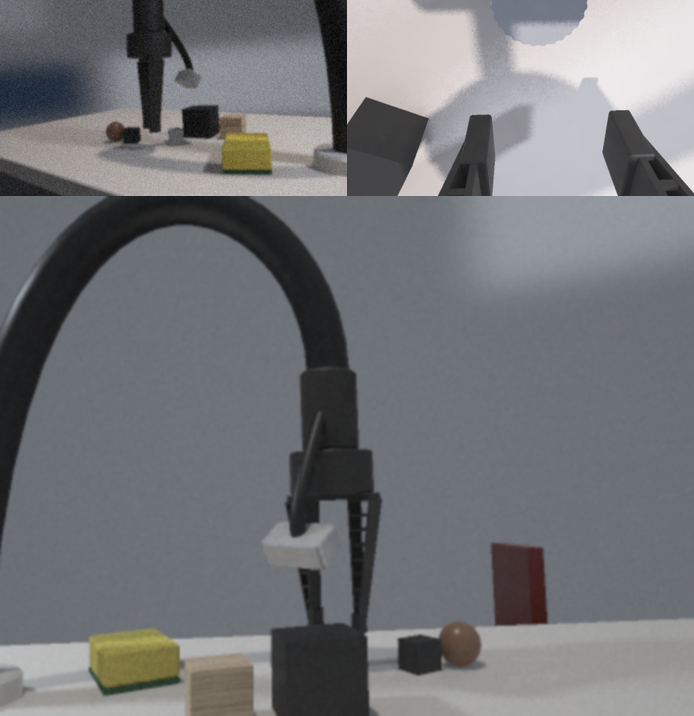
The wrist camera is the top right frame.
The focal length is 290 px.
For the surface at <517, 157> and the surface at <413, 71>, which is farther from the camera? surface at <517, 157>
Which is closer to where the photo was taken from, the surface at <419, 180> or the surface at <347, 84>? surface at <347, 84>
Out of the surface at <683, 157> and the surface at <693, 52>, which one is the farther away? surface at <683, 157>
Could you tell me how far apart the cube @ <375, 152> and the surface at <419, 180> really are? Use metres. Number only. 0.057
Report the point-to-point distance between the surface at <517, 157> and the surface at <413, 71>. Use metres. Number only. 0.068
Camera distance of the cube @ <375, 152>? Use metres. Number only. 0.111
